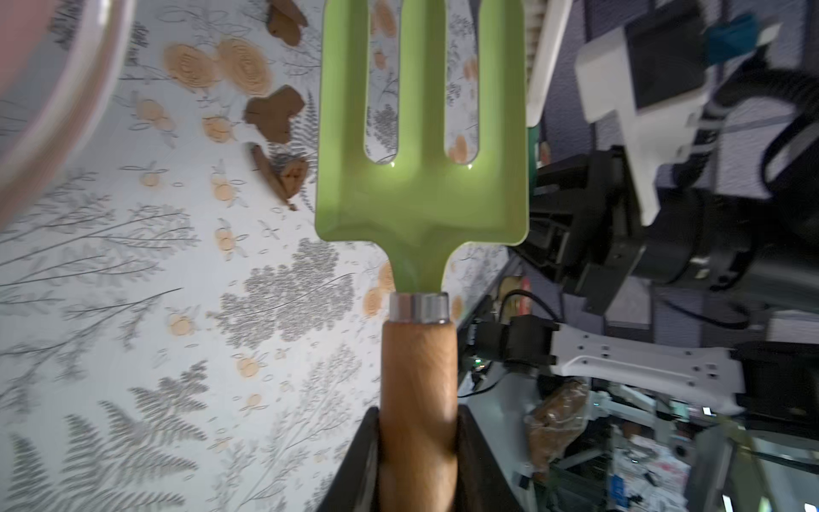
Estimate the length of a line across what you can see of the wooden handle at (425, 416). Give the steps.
Real span: about 2.1 cm
Opposite edges: (379, 416), (456, 417)
Span in pixels = sqrt((456 - 379)^2 + (417 - 416)^2) = 77 px
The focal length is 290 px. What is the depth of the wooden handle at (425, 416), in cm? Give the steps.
Depth = focal length * real span / span in pixels = 290 * 2.1 / 77 = 7.9 cm
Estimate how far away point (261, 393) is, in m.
0.240
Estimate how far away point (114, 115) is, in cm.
17.4
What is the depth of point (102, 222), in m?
0.169
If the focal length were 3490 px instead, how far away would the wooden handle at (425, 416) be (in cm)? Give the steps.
Depth = focal length * real span / span in pixels = 3490 * 2.1 / 77 = 95.2 cm
